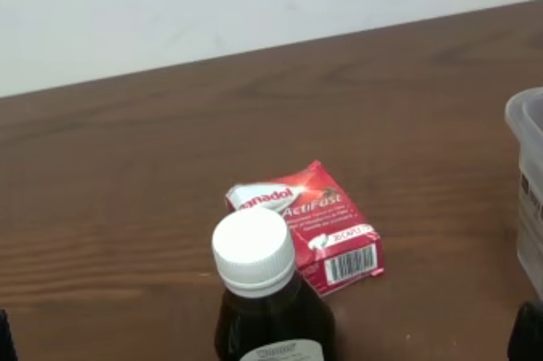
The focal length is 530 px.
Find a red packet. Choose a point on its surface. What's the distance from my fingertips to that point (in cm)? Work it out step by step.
Where the fingertips would meet: pixel (243, 331), depth ≈ 9.5 cm
Red packet: pixel (339, 257), depth ≈ 29.2 cm
Forward = object depth − fingertip depth = 29.2 − 9.5 = 19.7 cm
Right of the fingertips ≈ 5.2 cm
Down from the fingertips ≈ 2.8 cm
Distance = √(forward² + right² + down²) = √(19.7² + 5.2² + 2.8²) = 20.6 cm
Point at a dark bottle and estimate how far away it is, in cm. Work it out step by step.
Position in the image: (274, 327)
Edge pixels: (218, 324), (328, 311)
Span in the image = √((328 − 218)² + (324 − 311)²) = 111 px
Physical span ≈ 4.7 cm
Distance from the camera = focal length × physical span ÷ span in the image = 530 × 4.7 ÷ 111 = 22.4 cm
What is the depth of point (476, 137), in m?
0.400
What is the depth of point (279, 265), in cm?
19.4
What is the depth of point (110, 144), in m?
0.502
